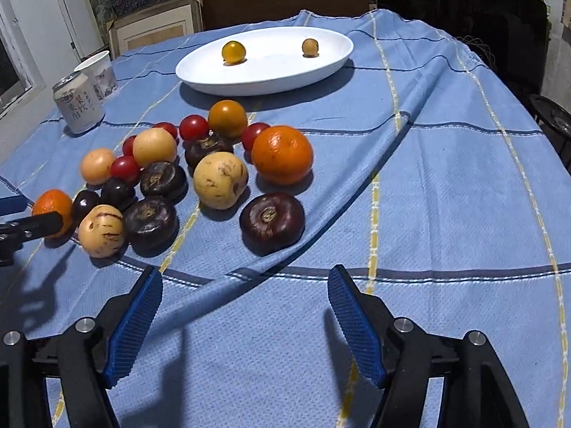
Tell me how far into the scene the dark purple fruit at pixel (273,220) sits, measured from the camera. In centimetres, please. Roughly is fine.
17 cm
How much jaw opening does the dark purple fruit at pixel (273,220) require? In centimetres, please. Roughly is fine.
4 cm
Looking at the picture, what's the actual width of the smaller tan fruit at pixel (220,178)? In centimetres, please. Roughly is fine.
4 cm
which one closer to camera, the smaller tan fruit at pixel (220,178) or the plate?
the smaller tan fruit
